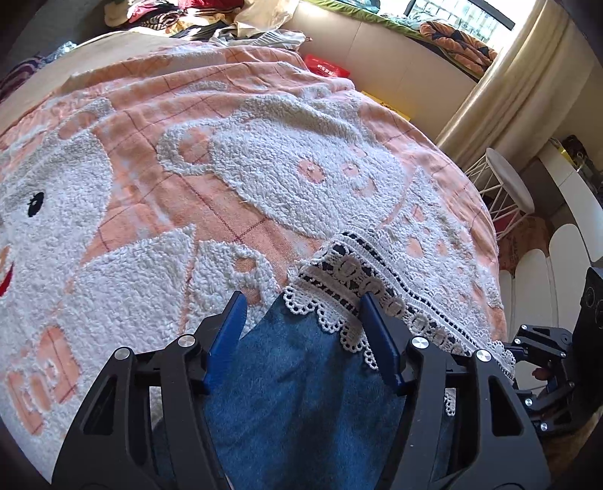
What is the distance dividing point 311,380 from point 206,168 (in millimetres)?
157

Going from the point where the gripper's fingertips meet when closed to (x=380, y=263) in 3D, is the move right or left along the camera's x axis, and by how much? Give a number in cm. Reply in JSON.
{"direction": "right", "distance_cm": 4.3}

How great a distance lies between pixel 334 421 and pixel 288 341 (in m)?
0.05

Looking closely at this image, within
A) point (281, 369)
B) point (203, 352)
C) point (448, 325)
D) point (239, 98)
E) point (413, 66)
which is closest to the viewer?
point (203, 352)

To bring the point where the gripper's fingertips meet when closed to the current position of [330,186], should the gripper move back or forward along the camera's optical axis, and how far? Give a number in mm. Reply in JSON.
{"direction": "forward", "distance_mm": 49}

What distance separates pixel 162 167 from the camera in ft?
0.51

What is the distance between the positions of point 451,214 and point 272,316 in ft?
0.74

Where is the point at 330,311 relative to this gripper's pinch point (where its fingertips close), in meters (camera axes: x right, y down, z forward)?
(0.015, 0.001, -0.018)

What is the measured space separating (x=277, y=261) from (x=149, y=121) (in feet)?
0.63

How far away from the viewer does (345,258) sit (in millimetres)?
115

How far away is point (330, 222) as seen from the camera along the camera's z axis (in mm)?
163

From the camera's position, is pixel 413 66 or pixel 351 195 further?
pixel 413 66

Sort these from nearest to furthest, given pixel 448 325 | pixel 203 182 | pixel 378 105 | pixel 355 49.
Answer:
pixel 448 325
pixel 203 182
pixel 378 105
pixel 355 49

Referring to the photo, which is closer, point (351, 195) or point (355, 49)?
point (351, 195)

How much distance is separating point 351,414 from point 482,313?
15.7 cm

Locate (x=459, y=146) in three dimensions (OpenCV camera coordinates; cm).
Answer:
(89.0, -52.5, 99.7)

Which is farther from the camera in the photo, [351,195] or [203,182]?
[351,195]

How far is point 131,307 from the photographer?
10.3 centimetres

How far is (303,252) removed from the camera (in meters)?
0.14

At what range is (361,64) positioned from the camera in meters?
1.12

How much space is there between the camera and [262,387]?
0.09 metres

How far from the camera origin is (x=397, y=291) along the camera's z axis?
117 millimetres

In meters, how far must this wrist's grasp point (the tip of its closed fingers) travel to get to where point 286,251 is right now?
0.03

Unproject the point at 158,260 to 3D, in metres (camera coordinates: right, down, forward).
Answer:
(-0.085, 0.012, 0.120)

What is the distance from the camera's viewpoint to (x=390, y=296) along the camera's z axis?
0.380 feet

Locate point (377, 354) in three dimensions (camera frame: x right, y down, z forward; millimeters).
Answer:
(31, 47, 83)

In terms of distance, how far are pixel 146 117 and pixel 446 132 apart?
137.4 centimetres
